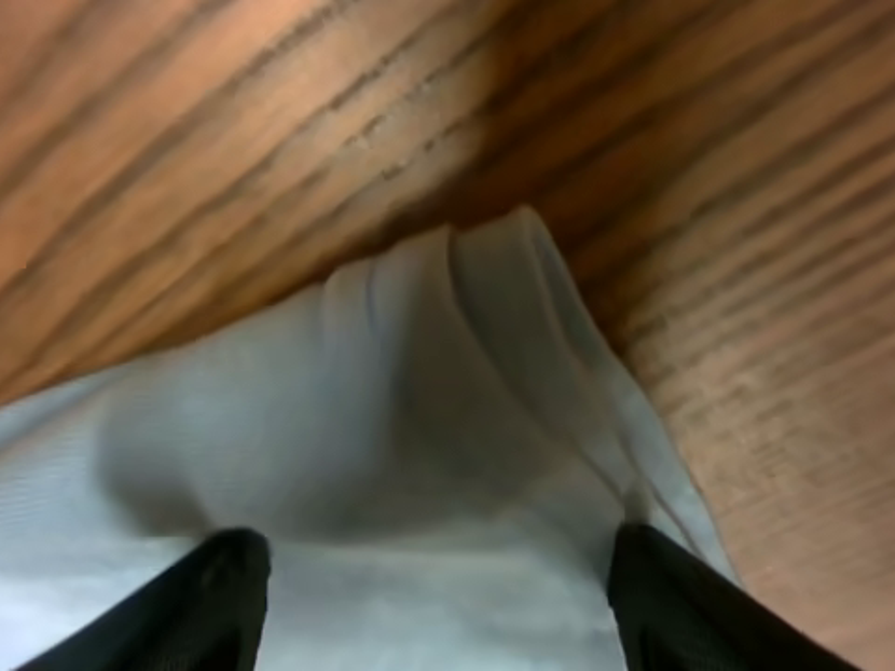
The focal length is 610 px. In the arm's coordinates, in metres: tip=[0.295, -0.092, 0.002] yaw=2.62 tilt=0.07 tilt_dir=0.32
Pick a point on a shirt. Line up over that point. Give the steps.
Shirt: pixel (407, 410)
Spot straight below the gripper: (437, 542)
Gap right in the image ≈ -0.005 m
Gap up in the image ≈ 0.024 m
Image right, in the arm's axes = (cos(yaw), sin(yaw)) = (cos(2.62), sin(2.62)) = (-0.867, 0.498)
Image up, in the arm's axes = (-sin(yaw), cos(yaw)) = (-0.498, -0.867)
Move = gap right · image right + gap up · image up = -0.005 · (-0.867, 0.498) + 0.024 · (-0.498, -0.867) = (-0.008, -0.023) m
Goal = tip + move = (0.295, -0.092) + (-0.008, -0.023) = (0.287, -0.115) m
Length of the move = √((-0.008)² + (-0.023)²) = 0.024 m
Lined up to begin with (within 0.02 m)? 0.024 ≥ 0.02, so no
